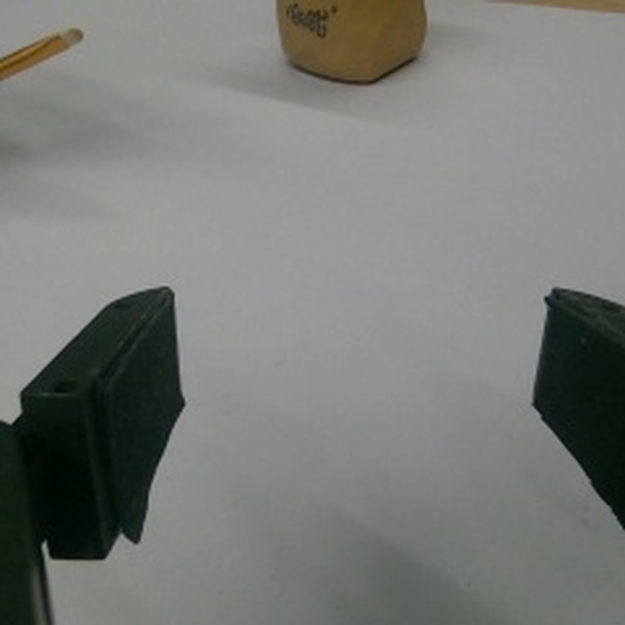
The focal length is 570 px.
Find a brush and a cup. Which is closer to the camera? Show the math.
Brush: pixel (29, 53), depth ≈ 23.6 cm
Cup: pixel (352, 37), depth ≈ 28.9 cm
Comparison: 23.6 < 28.9
Closer: brush
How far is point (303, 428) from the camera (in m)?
0.161
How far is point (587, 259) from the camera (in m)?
0.196
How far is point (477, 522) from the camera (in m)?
0.137
